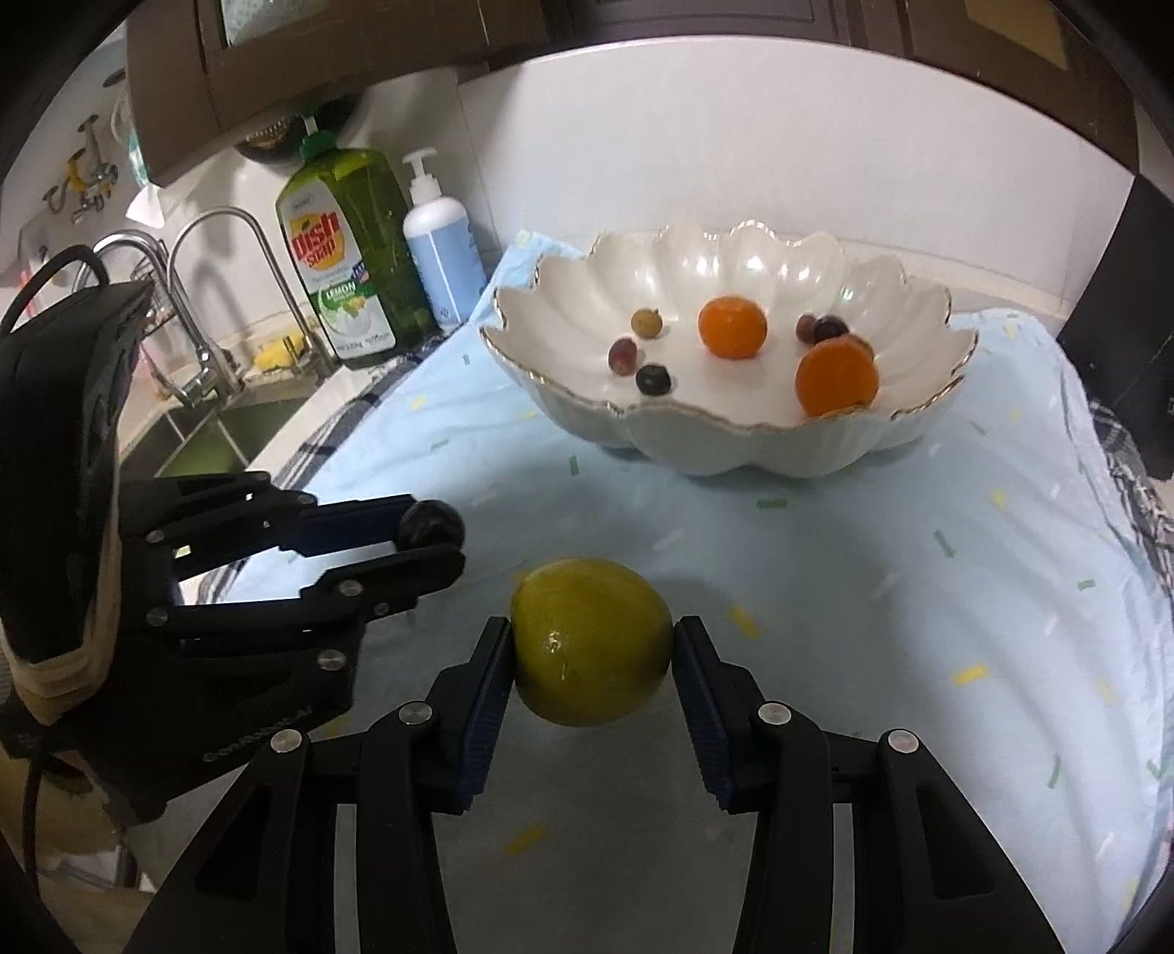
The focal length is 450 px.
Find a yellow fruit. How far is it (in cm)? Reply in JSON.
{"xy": [593, 630], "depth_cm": 10.5}
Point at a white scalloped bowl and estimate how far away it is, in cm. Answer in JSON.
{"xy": [593, 293], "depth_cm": 31.5}
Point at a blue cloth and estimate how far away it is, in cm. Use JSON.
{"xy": [963, 588], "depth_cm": 14.5}
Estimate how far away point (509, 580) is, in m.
0.193
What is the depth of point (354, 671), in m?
0.101
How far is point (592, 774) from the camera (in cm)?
13.2
